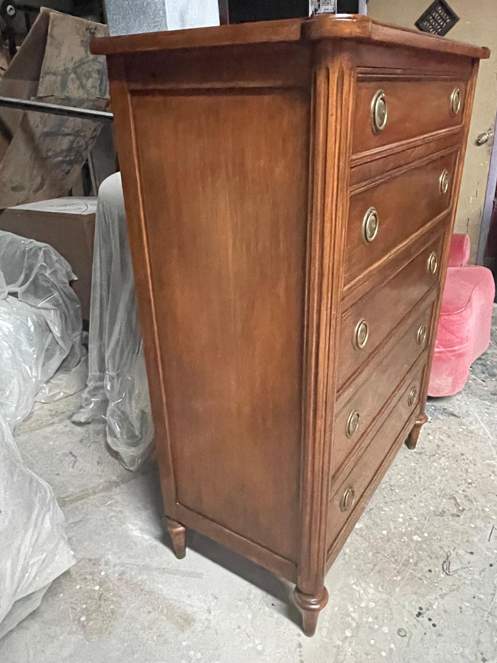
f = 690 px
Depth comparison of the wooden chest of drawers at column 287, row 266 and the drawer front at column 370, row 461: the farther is the drawer front.
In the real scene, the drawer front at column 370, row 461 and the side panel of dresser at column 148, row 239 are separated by 77.8 centimetres, point to point.
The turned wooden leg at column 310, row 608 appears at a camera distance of 154.6 centimetres.
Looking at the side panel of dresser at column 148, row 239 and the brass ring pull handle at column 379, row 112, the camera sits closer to the brass ring pull handle.
